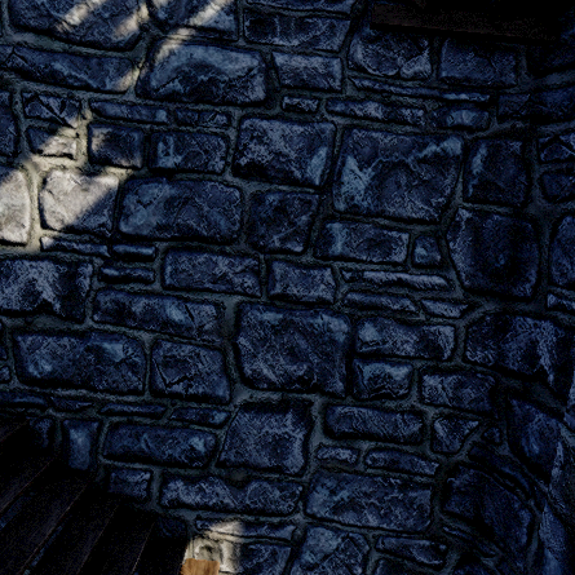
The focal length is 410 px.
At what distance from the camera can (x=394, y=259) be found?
3908 mm

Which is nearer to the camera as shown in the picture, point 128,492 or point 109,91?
point 109,91

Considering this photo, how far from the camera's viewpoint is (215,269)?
3874 mm

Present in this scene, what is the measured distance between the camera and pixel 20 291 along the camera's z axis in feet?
12.6

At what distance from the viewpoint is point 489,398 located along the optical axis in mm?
3984

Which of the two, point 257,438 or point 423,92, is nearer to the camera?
point 423,92

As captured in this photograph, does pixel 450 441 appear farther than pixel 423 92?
Yes

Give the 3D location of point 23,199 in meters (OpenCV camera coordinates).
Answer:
(-2.48, -0.83, 3.75)

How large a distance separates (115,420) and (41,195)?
2260mm

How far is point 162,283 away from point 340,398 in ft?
6.65

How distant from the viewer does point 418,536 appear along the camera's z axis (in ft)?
13.9

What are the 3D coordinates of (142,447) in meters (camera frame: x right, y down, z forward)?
(-1.42, 1.55, 4.06)

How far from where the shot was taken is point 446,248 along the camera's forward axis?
3.91 metres

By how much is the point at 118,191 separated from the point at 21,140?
1.02 meters

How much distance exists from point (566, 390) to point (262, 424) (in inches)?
99.5

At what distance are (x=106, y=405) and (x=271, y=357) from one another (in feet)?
5.50

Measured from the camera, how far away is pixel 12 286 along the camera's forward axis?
12.6ft

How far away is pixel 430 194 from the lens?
385cm

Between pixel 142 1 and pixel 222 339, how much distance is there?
3.18m

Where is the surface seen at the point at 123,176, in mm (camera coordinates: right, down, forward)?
(-1536, -1041, 3745)

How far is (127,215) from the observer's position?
379 cm
